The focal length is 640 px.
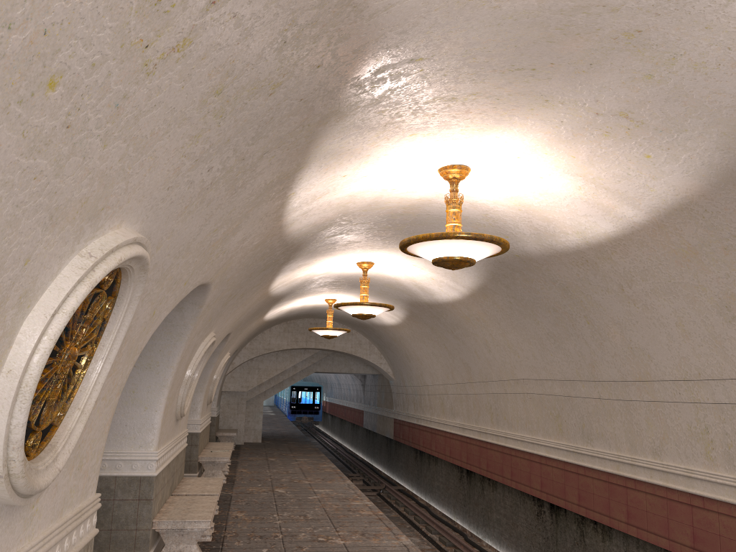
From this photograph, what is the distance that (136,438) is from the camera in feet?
22.4

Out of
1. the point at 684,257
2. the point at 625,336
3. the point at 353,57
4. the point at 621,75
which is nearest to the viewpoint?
the point at 353,57

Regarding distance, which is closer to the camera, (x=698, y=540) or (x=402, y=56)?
(x=402, y=56)

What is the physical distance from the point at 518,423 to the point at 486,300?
2.47 m

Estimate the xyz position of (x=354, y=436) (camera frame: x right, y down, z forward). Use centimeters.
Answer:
(-60, 727, 2884)

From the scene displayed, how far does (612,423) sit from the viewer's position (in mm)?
8187

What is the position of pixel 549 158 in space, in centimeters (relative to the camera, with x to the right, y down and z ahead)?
(156, -101, 547)

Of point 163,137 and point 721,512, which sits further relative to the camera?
point 721,512

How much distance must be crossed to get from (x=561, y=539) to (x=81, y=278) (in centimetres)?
915

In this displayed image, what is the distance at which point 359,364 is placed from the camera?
22.5m

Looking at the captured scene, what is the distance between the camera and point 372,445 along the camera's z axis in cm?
2456

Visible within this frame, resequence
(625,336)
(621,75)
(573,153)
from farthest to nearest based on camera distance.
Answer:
(625,336)
(573,153)
(621,75)

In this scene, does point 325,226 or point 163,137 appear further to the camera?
point 325,226

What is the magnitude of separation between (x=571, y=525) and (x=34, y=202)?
931cm

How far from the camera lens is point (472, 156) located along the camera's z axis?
5636mm

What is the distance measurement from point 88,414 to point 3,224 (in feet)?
5.57

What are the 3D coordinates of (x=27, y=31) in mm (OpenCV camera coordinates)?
(-736, -528, 1378)

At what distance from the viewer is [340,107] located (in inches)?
151

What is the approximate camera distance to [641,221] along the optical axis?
579 centimetres

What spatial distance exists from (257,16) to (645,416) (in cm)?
685

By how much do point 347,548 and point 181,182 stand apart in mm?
6169

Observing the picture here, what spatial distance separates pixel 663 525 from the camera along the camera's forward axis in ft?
23.4

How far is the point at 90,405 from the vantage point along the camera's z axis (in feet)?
10.5
